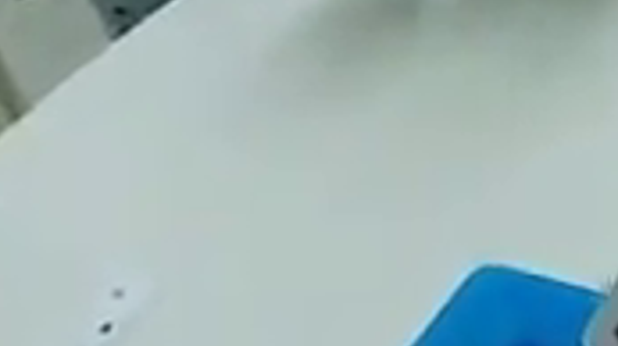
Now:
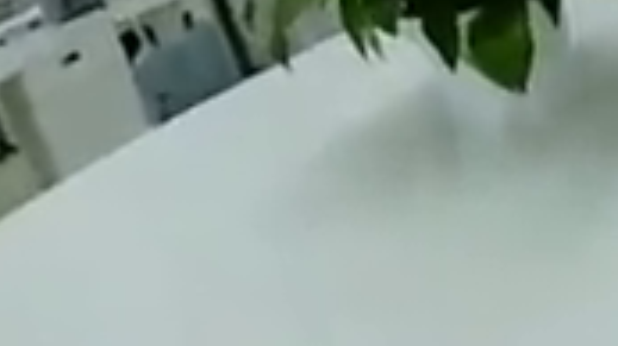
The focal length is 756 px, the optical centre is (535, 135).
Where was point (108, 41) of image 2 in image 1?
out of view
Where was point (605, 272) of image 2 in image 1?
[577, 120]
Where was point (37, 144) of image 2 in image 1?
[1, 80]
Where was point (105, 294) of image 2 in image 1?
[85, 209]
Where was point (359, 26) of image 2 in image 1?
out of view
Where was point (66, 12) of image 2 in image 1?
out of view
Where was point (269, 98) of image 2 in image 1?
out of view
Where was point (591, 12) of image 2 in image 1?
out of view
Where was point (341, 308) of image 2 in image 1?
[318, 185]
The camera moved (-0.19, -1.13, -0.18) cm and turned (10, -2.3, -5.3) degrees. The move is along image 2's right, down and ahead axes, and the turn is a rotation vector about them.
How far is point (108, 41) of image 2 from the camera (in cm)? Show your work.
Match in image 1: out of view, so can't triangulate
Depth by eye ≈ 227.5 cm
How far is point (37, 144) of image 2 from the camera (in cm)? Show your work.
Match in image 1: (1, 80)
Lens distortion: too large to triangulate
Depth by eye ≈ 220.4 cm
